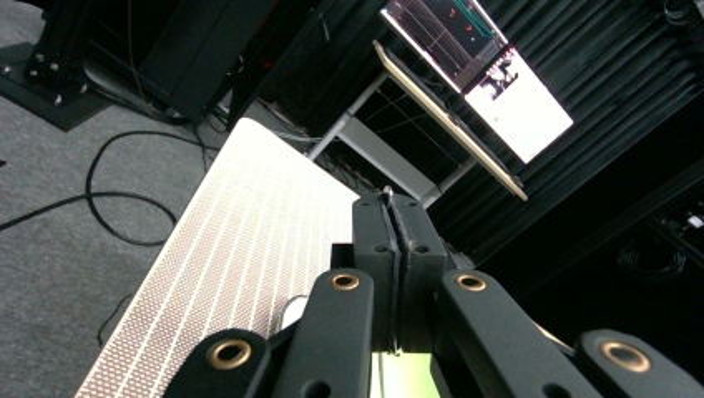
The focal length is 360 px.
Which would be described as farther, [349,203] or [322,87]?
[322,87]

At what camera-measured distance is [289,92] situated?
89.45 inches

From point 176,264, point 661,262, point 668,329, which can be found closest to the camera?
point 176,264

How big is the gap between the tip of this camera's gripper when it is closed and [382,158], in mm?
2058

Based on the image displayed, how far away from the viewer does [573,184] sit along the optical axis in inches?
98.48

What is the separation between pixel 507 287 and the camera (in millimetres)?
1710

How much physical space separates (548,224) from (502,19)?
120.5cm

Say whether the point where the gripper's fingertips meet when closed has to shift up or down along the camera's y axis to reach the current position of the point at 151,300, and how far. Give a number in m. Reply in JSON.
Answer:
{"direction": "down", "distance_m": 0.047}

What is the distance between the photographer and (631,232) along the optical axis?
1.485m

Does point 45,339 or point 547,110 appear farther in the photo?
point 547,110

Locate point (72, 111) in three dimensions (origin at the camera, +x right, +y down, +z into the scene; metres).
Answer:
(-0.921, -0.289, 1.177)

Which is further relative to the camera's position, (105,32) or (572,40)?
(572,40)

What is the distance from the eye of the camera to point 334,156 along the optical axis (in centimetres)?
248.4

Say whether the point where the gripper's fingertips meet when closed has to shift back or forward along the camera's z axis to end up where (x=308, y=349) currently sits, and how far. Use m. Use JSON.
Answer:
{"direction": "back", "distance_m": 0.060}

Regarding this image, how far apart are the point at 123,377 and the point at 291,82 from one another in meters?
2.252

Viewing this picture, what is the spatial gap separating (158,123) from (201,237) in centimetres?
143.4

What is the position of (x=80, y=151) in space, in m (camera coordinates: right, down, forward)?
(-0.838, -0.148, 1.104)

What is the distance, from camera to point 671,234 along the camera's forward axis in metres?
1.397

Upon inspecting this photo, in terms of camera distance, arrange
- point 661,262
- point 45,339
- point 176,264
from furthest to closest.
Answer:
1. point 661,262
2. point 45,339
3. point 176,264

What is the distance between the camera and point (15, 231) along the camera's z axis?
82.5cm

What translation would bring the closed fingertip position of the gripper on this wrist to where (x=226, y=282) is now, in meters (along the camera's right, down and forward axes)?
(-0.092, 0.047, 0.122)

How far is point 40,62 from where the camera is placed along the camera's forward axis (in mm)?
1129

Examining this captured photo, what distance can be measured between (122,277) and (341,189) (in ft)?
2.497

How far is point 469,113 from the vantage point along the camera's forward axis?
6.838 feet

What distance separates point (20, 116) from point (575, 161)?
2841mm

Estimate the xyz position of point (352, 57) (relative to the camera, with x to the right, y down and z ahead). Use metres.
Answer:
(0.005, -0.846, 2.137)

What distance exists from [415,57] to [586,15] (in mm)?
1039
